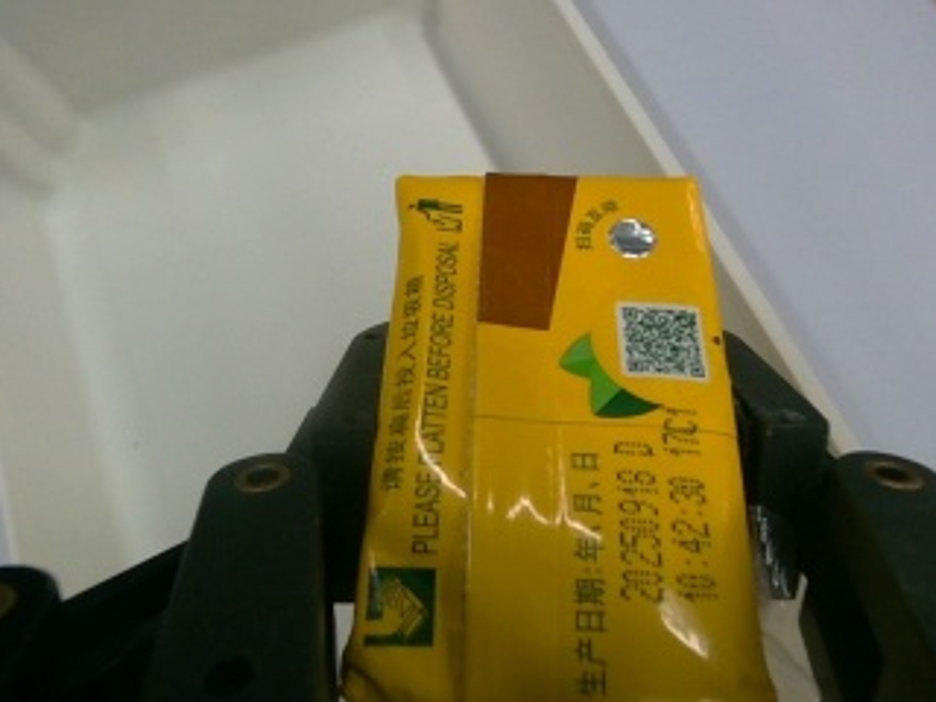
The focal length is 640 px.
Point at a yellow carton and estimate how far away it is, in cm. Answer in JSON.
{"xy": [554, 568], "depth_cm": 7.0}
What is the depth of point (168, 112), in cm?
26.1
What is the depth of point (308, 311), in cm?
23.1
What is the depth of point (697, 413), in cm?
7.8
